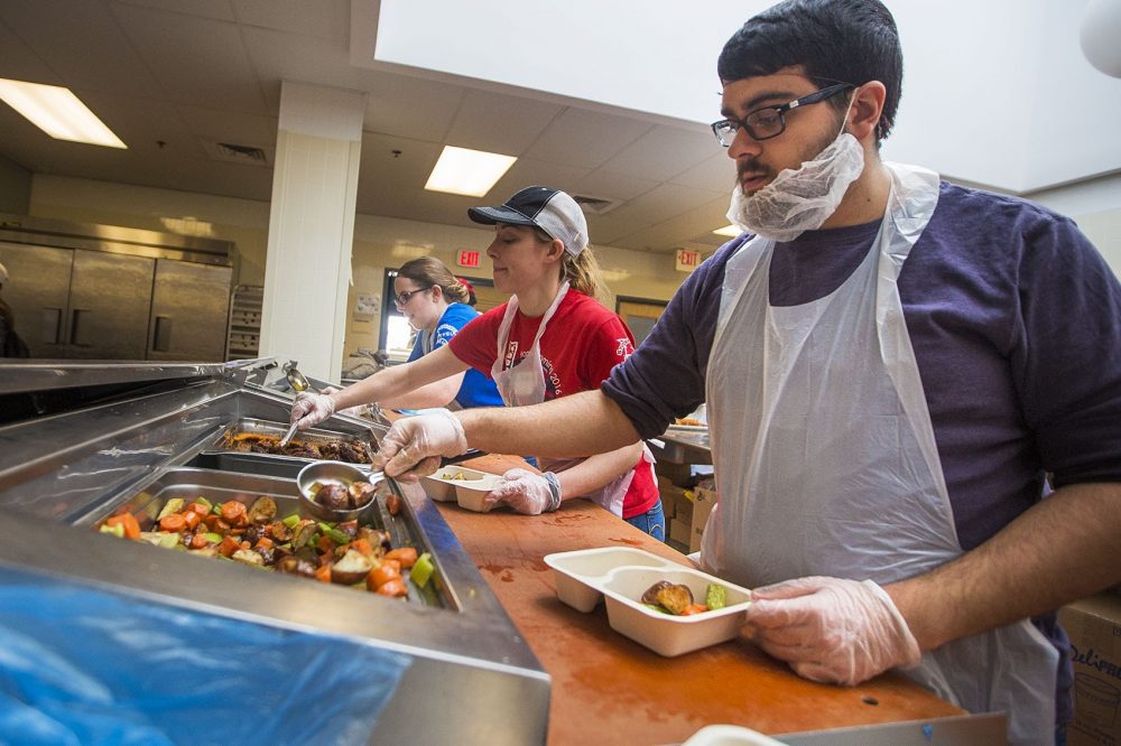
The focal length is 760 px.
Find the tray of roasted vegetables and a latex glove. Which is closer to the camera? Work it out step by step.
Tray of roasted vegetables: pixel (280, 540), depth ≈ 90.6 cm
Latex glove: pixel (831, 628), depth ≈ 72.4 cm
Comparison: 72.4 < 90.6
Answer: latex glove
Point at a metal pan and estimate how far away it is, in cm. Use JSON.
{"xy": [287, 504], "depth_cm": 107.6}
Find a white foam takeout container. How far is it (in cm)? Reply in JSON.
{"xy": [630, 587], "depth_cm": 86.5}
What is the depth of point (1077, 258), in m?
0.813
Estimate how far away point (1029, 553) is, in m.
0.781
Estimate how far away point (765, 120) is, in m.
0.940
